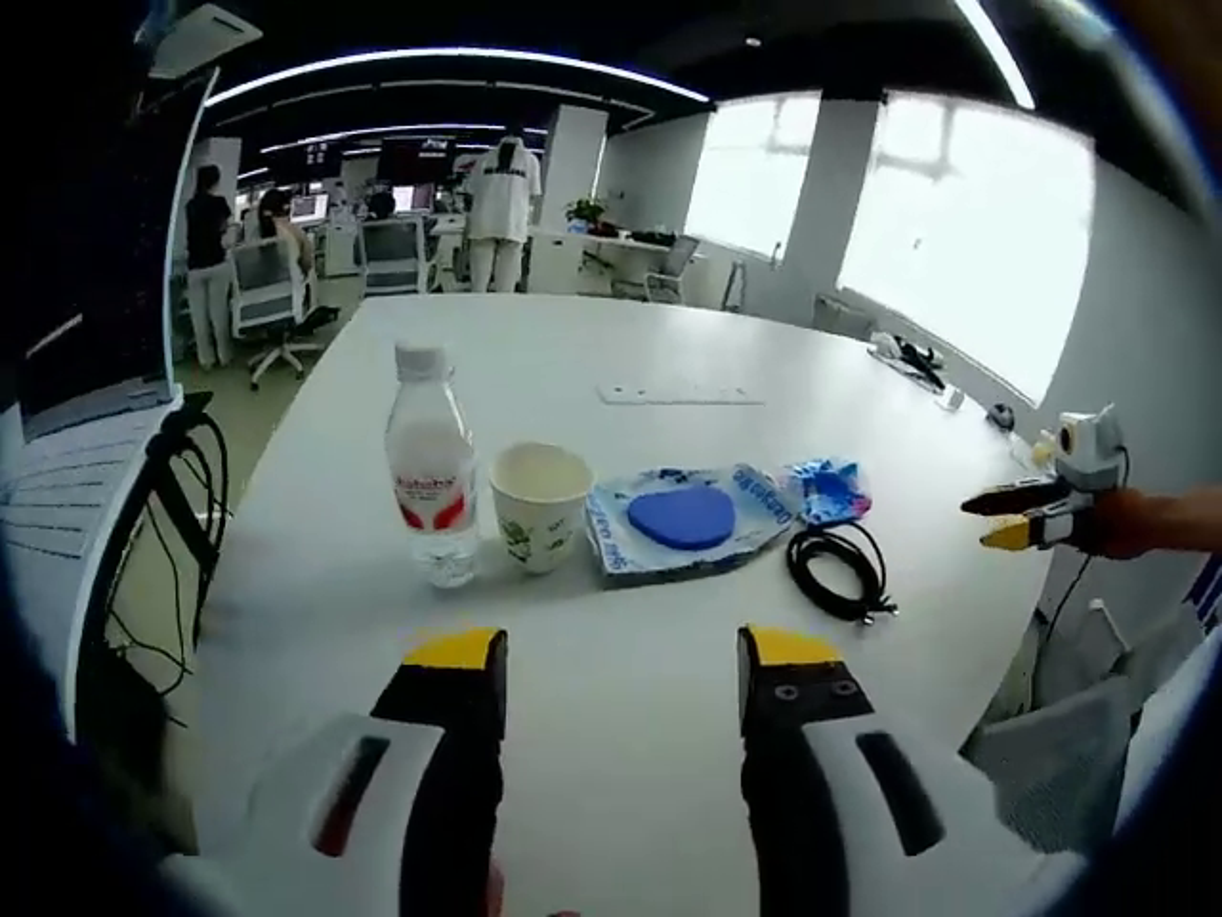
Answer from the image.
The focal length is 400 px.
farther target (the white table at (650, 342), the small blue packet):
the white table
farther target (the paper cup, the flat white strip):
the flat white strip
the paper cup width:
0.062 m
max dimension of the paper cup:
0.097 m
